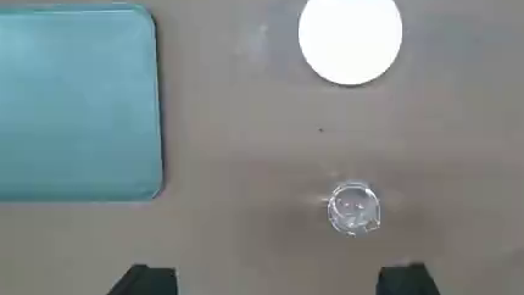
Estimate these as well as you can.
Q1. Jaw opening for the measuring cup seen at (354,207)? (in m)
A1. About 0.070 meters

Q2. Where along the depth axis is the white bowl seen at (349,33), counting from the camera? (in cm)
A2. About 57.9 centimeters

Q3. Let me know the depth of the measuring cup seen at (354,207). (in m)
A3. About 0.615 meters

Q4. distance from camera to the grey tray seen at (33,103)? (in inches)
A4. About 23.8 inches

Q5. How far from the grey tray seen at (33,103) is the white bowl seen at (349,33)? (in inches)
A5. About 16.3 inches

